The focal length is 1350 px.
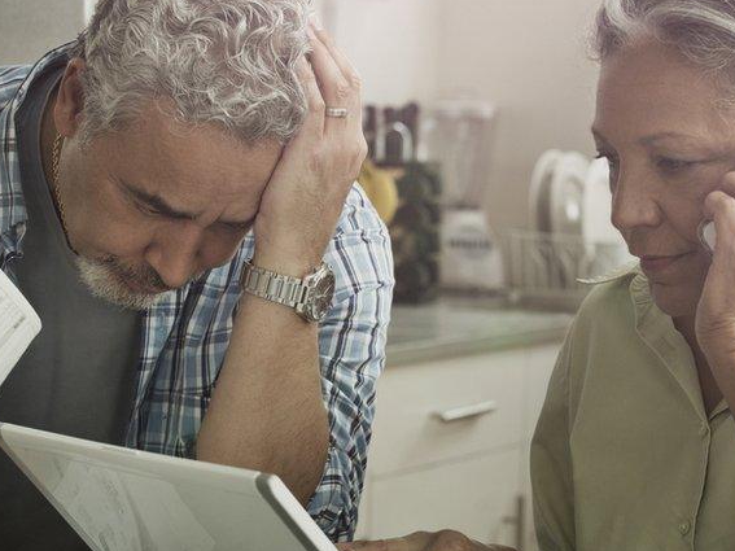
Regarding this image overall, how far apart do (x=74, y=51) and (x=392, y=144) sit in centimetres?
163

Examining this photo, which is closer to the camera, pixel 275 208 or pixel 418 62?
pixel 275 208

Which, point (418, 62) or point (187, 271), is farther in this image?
point (418, 62)

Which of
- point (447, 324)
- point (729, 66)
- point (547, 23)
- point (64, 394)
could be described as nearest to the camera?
point (729, 66)

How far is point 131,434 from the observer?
5.04ft

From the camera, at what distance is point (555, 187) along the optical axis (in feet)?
10.1

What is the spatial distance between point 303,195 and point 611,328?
0.36 metres

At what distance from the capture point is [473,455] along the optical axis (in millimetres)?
2777

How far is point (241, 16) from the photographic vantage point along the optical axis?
1.27 m

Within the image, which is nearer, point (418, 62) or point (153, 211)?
point (153, 211)

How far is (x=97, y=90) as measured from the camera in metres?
1.31

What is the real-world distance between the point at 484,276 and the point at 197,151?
6.61ft

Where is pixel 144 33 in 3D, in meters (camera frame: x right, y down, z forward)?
(-0.21, -0.23, 1.28)

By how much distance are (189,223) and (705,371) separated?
542mm

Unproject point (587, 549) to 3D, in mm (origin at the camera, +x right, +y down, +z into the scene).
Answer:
(227, 282, 1385)

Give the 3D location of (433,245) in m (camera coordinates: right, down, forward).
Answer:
(0.15, -0.07, 3.12)

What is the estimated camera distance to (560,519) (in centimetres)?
144

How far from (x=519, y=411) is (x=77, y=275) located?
5.01ft

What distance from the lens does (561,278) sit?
10.2 ft

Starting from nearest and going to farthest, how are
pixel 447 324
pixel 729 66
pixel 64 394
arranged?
pixel 729 66
pixel 64 394
pixel 447 324

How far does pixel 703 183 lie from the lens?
1.23m

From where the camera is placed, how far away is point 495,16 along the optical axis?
11.3ft

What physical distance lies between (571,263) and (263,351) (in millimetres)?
1751
